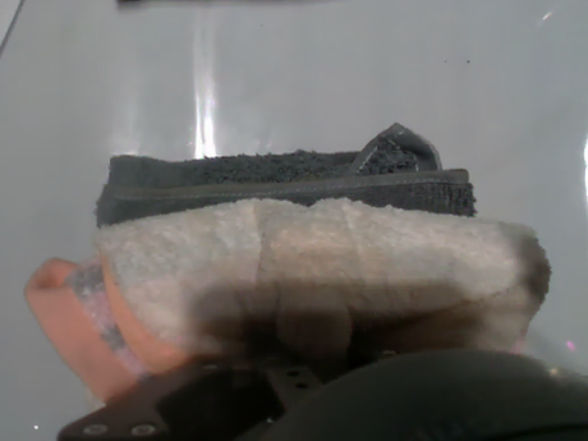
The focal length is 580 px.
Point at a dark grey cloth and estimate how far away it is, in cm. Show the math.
Location: (390, 174)
Endpoints: (109, 178), (441, 169)
Apparent span = sqrt((441 - 109)^2 + (178 - 169)^2) = 332 px
Physical span: about 16.6 cm
Depth = focal length * physical span / apparent span = 580 * 16.6 / 332 = 29.0 cm
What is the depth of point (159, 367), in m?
0.153
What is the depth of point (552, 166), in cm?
33.3
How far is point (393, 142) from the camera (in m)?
0.287
